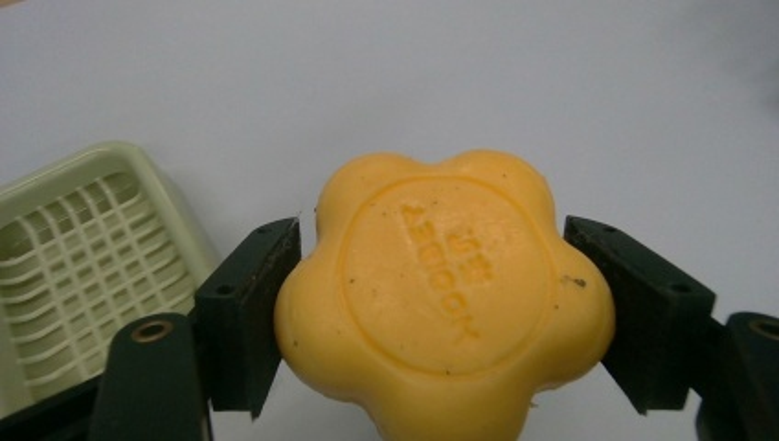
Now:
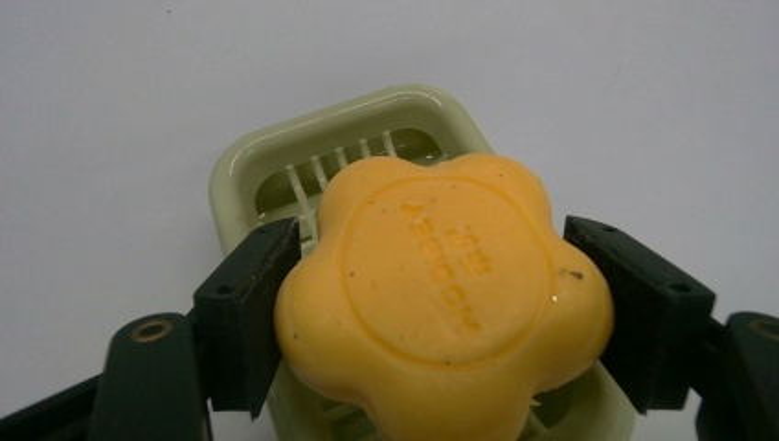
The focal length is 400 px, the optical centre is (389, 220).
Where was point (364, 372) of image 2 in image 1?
moved
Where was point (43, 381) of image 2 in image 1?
out of view
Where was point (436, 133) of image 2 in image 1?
[131, 172]
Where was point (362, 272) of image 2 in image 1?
moved
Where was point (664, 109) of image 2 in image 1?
[343, 120]
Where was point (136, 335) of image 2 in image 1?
on the gripper
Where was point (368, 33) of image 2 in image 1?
[120, 104]
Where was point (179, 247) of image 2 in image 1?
out of view
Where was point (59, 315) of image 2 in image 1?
out of view
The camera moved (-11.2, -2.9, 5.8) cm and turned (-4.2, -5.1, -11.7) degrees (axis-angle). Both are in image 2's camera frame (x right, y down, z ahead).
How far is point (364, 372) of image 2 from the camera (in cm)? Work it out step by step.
In image 1: it moved, so can't triangulate
Depth by eye ≈ 6.2 cm
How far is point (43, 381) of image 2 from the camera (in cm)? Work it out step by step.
In image 1: out of view, so can't triangulate
Depth by eye ≈ 12.4 cm
